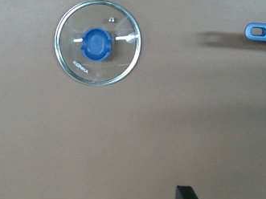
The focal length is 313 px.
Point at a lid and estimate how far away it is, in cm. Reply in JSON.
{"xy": [97, 43], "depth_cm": 57.7}
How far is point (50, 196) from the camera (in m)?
0.691
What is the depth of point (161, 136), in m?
0.662
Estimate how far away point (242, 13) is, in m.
0.616
